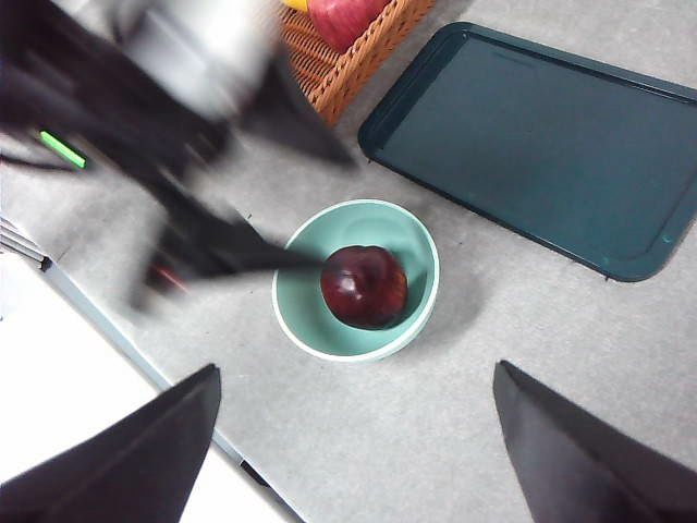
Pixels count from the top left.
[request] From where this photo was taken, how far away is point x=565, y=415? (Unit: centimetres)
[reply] 9.2 centimetres
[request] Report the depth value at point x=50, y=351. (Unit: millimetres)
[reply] 458 millimetres
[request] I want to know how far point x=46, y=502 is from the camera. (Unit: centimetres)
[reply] 6.8 centimetres
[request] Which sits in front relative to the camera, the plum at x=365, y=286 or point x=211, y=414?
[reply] point x=211, y=414
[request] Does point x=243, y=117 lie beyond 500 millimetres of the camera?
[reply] no
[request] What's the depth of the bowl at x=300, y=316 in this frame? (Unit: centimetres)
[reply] 36.0 centimetres
